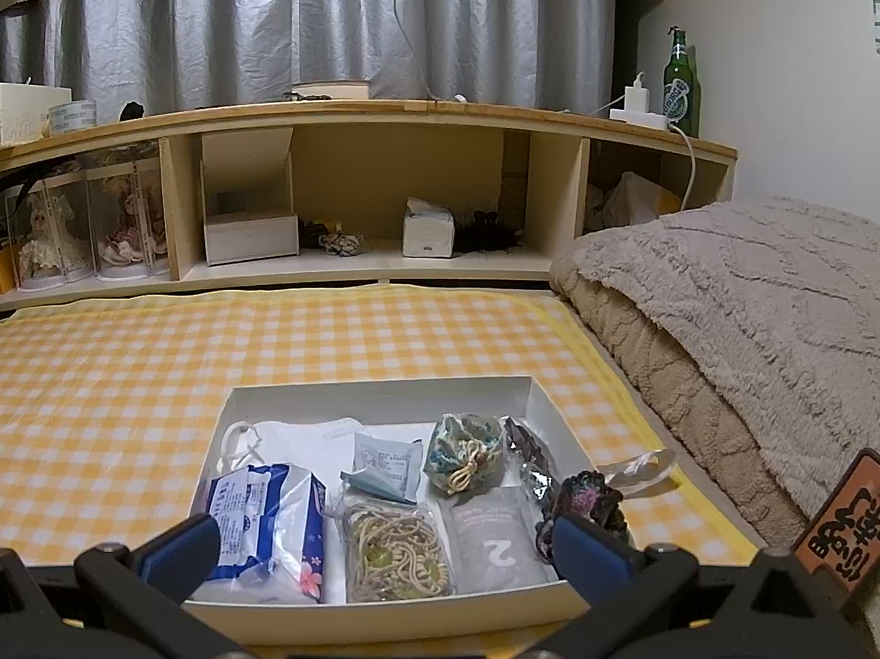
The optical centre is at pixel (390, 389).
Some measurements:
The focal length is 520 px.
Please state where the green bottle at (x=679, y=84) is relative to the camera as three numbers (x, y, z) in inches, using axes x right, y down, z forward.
(23.7, -25.2, 32.4)
